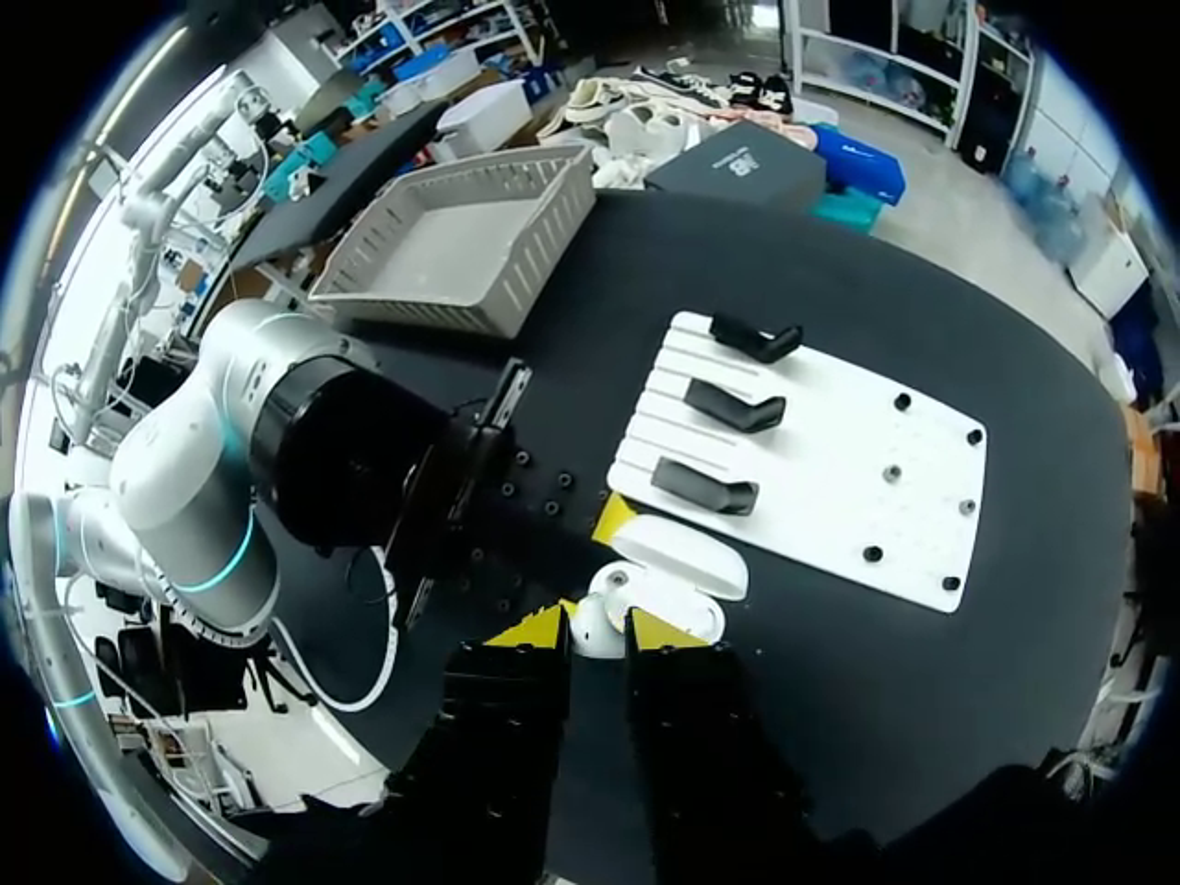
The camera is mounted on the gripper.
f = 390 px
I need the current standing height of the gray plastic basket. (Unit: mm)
~83 millimetres.
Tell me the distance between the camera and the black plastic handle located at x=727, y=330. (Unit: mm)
~263 millimetres.
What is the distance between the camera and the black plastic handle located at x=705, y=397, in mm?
~254 millimetres.
